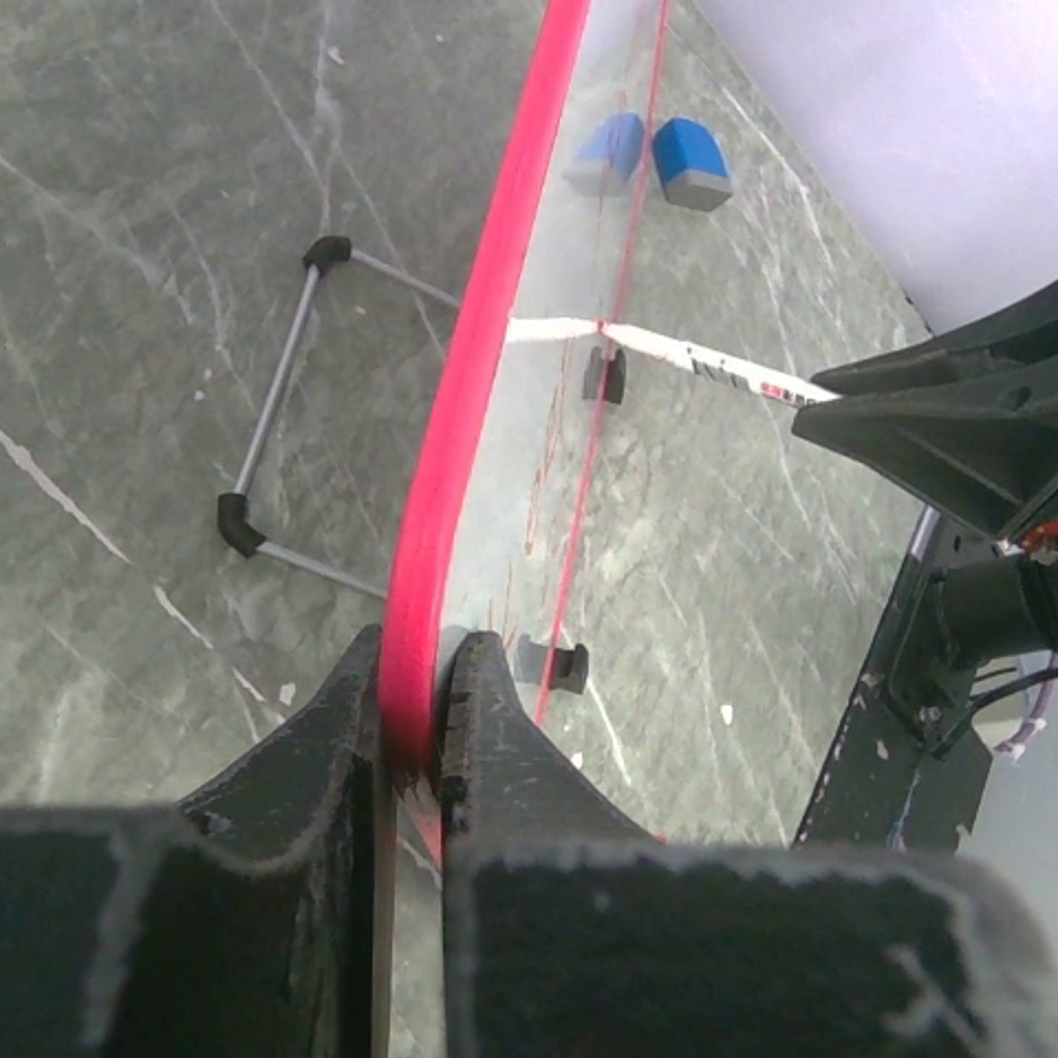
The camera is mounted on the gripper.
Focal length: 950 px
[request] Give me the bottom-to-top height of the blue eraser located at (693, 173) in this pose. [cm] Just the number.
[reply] 1.8
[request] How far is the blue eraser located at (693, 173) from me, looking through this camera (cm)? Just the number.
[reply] 57.8
